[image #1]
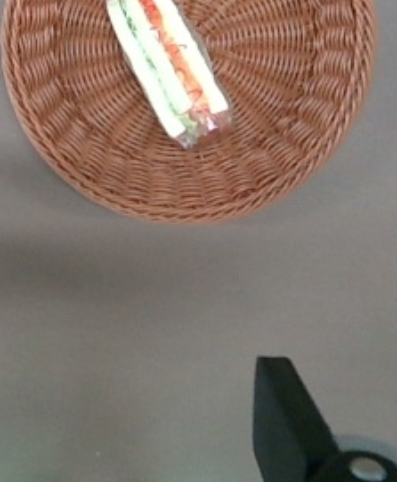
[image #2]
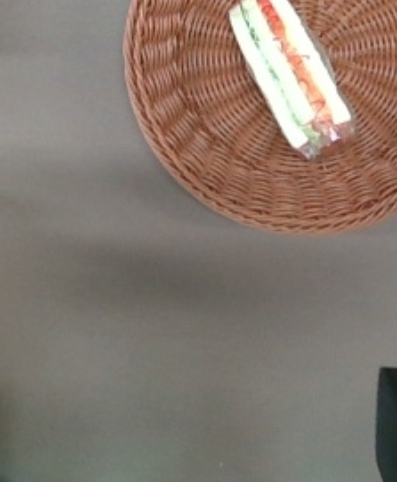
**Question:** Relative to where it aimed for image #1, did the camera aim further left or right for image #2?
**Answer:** left

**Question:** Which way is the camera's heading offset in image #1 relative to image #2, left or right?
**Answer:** right

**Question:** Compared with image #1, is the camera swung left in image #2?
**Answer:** yes

